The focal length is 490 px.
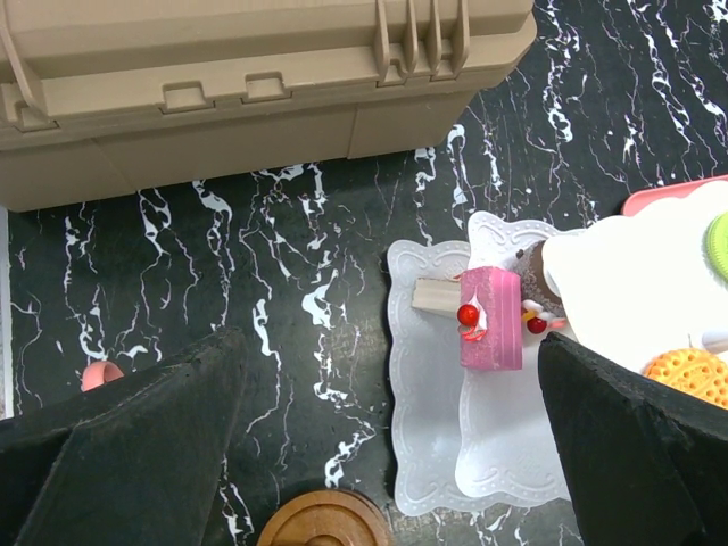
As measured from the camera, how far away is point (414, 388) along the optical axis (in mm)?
449

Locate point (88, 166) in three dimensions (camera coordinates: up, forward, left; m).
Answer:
(0.081, 0.390, 0.211)

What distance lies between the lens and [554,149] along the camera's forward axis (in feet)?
1.781

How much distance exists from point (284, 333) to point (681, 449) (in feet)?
1.339

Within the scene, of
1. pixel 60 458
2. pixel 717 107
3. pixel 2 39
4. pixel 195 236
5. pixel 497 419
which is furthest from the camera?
pixel 717 107

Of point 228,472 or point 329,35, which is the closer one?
point 329,35

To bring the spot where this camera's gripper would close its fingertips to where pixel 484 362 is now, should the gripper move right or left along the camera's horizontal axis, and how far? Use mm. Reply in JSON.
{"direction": "right", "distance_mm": 68}

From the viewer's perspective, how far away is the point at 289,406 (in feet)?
1.460

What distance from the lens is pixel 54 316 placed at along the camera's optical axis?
442mm

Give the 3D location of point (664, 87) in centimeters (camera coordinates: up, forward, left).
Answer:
(23.2, 58.4, -37.5)

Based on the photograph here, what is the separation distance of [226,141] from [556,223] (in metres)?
0.343

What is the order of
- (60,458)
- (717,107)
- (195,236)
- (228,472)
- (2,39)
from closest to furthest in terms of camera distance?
(60,458) → (2,39) → (228,472) → (195,236) → (717,107)

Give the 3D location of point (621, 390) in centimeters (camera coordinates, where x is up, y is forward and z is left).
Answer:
(-2.3, 9.2, -5.0)

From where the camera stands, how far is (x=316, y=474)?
17.06 inches

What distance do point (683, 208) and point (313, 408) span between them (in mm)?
333

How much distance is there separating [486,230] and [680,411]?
0.286 m

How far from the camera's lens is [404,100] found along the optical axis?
0.397 m

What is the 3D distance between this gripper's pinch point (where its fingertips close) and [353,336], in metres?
0.321

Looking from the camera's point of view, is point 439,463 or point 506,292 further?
point 439,463

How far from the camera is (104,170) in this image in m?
0.402

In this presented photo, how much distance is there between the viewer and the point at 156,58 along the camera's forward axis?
294 mm

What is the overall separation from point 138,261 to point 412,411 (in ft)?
0.932

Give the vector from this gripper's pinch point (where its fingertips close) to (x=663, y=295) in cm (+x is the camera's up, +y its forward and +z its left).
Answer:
(0.8, 7.8, -13.7)

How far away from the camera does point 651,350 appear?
0.717 ft

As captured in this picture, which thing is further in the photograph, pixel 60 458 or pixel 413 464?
pixel 413 464

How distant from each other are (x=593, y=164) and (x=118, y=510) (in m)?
0.575

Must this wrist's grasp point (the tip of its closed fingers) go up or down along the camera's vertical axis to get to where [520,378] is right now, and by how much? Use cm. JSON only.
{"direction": "down", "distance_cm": 5.5}
